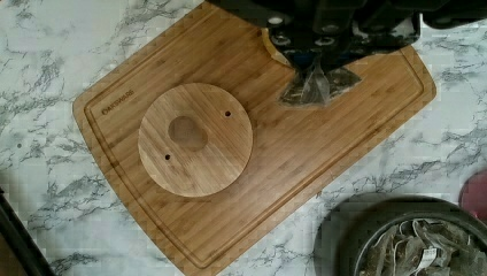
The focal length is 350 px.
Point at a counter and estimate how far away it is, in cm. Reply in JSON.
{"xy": [46, 39], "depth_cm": 51.9}
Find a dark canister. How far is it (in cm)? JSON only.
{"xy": [345, 229], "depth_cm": 34.5}
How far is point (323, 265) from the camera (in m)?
0.422
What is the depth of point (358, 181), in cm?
45.7
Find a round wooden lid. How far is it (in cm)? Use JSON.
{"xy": [195, 139], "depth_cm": 38.2}
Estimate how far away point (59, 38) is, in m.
0.519
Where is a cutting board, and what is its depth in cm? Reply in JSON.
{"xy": [142, 63], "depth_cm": 48.6}
